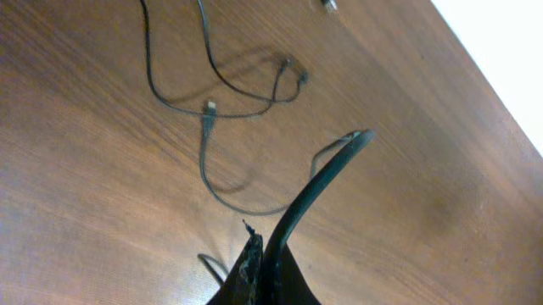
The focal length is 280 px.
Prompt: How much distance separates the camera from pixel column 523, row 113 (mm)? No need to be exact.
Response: 554 millimeters

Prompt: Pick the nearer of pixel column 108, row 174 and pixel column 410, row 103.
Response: pixel column 108, row 174

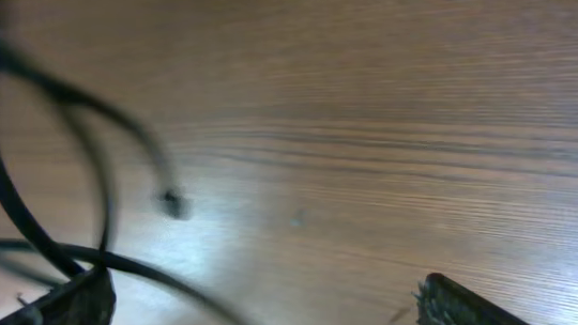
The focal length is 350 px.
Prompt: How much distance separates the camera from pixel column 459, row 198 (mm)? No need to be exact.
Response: 233 millimeters

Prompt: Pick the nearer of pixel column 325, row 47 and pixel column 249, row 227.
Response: pixel column 325, row 47

